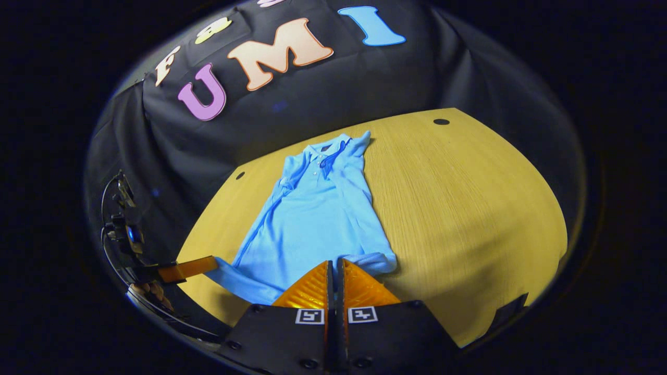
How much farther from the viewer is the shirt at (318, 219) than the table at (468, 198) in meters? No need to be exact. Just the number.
0.09
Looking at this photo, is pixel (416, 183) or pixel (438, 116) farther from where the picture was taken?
pixel (438, 116)
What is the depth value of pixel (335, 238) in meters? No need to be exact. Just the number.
0.26
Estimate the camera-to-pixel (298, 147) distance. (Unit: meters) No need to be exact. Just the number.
0.63
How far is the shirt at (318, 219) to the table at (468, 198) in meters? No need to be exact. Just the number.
0.27
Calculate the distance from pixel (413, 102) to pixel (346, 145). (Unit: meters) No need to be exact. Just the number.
0.38
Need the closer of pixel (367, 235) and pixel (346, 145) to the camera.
pixel (367, 235)
